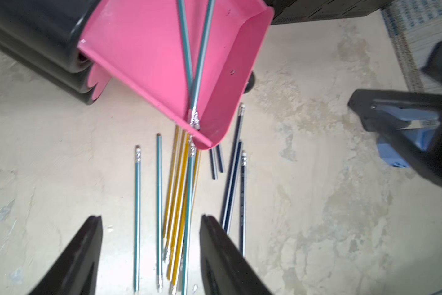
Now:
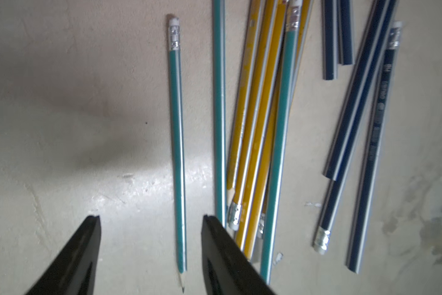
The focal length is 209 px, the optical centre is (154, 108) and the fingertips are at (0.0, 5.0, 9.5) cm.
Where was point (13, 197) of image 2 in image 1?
[48, 235]
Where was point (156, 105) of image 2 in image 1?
[128, 188]
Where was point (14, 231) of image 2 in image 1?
[45, 256]
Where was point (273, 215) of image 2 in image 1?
[187, 255]
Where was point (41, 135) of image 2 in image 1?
[69, 201]
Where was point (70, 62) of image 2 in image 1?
[89, 165]
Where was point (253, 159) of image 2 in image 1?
[176, 220]
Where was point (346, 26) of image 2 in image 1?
[219, 154]
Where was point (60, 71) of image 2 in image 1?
[83, 169]
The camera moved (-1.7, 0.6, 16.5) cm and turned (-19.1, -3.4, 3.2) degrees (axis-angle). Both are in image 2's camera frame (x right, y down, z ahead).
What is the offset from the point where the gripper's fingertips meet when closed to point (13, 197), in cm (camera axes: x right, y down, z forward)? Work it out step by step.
Same point in image 1: (48, 235)
Lens distortion: small
Corrected for the turn = (48, 235) rotated by (19.1, 3.4, -3.2) degrees = (80, 156)
Shift in x = 80 - 13 = 67 px
Pixels from centre = 80 - 154 = -74 px
Depth = (focal length × move right - pixels from centre × move ahead) / shift = (209 × (-1.7) - (-74) × 16.5) / 67 = (-355.3 - (-1221)) / 67 = 865.7 / 67 = 12.9 cm
Right of the camera ≈ -8.7 cm
Down from the camera ≈ 5.1 cm
Offset = (right, down, depth) - fingertips = (-8.7, 5.1, 12.9) - (0.0, 5.0, 9.5) = (-8.7, 0.1, 3.4) cm
If I closed now, would that point be between the fingertips? no
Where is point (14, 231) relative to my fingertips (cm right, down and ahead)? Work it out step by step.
Same point in image 1: (45, 256)
Lens distortion: small
Corrected for the turn = (45, 256) rotated by (19.1, 3.4, -3.2) degrees = (80, 171)
Shift in x = 80 - 14 = 66 px
Pixels from centre = 80 - 154 = -74 px
Depth = (focal length × move right - pixels from centre × move ahead) / shift = (209 × (-1.7) - (-74) × 16.5) / 66 = (-355.3 - (-1221)) / 66 = 865.7 / 66 = 13.1 cm
Right of the camera ≈ -8.8 cm
Down from the camera ≈ 7.2 cm
Offset = (right, down, depth) - fingertips = (-8.8, 7.2, 13.1) - (0.0, 5.0, 9.5) = (-8.8, 2.2, 3.6) cm
If I closed now, would that point be between the fingertips? no
